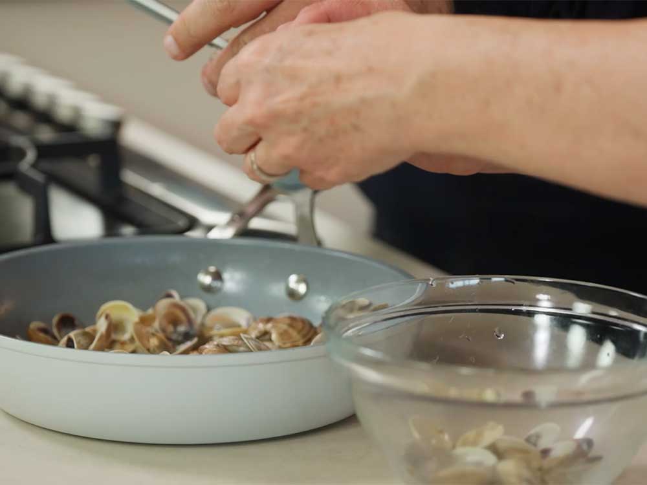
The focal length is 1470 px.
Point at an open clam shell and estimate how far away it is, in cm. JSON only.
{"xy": [226, 319], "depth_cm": 100.7}
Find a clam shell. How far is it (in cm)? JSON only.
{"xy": [566, 452], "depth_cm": 73.1}
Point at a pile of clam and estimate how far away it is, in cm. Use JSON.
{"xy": [175, 328], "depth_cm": 96.9}
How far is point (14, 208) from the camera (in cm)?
136.5
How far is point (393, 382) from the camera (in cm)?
72.1
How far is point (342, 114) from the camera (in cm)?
79.2
